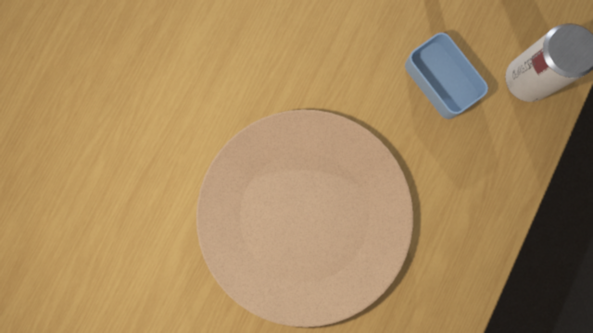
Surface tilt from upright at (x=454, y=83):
90°
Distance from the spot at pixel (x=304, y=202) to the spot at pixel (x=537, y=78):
331mm
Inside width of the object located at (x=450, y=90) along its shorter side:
59mm
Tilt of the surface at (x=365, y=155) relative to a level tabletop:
27°
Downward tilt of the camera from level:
83°
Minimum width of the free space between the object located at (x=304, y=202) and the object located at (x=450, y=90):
94mm
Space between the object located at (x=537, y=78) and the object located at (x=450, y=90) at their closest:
39mm
